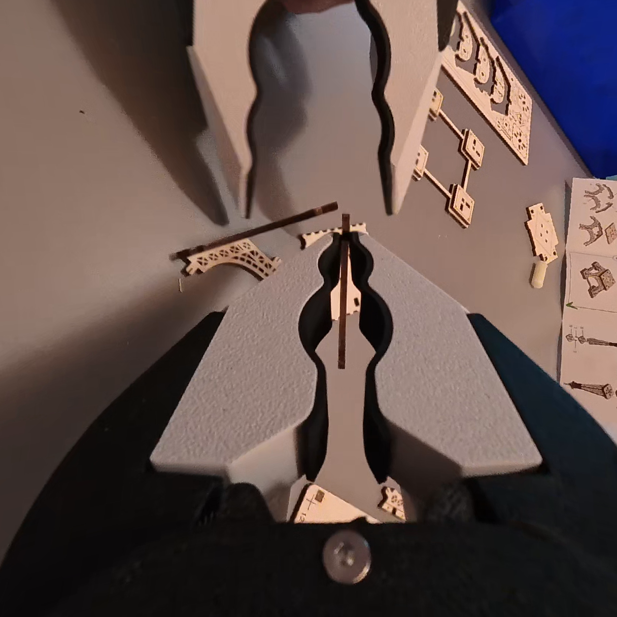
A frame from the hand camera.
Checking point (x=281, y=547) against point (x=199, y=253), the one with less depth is point (x=281, y=547).
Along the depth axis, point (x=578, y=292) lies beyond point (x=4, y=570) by 12 inches.
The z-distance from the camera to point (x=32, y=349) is 6 inches.
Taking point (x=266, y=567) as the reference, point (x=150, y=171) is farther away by 4 inches.
